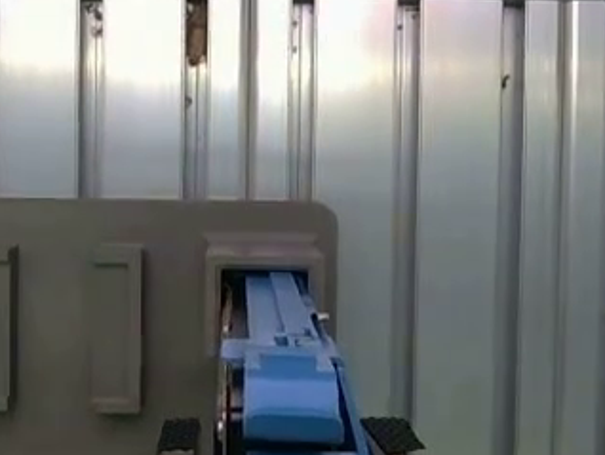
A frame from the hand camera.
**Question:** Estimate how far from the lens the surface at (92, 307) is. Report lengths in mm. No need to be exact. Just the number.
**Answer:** 270

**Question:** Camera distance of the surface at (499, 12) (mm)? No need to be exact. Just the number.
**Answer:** 286

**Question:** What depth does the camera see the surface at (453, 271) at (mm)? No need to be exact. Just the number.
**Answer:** 295

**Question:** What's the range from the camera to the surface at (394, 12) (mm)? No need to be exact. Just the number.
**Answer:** 284

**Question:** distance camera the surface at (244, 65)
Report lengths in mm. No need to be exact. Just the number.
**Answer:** 282

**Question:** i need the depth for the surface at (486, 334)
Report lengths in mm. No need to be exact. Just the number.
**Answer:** 299

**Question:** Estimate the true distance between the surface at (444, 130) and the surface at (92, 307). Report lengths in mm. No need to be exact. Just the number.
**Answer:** 146

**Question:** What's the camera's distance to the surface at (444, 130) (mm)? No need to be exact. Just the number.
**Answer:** 290

